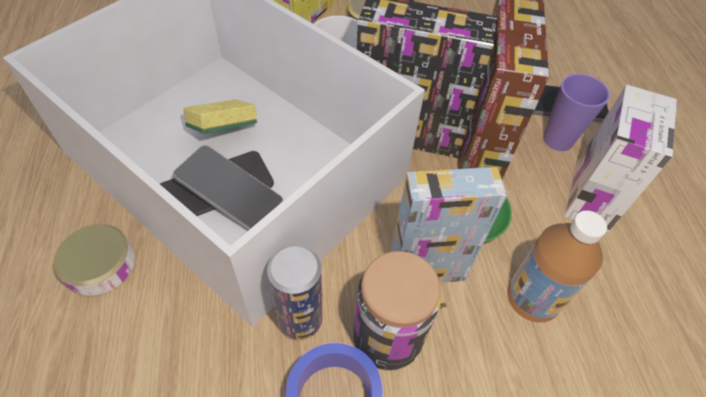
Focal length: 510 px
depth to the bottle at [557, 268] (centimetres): 52.4
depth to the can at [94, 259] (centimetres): 60.4
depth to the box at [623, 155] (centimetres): 59.3
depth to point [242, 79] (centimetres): 84.0
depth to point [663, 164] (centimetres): 58.0
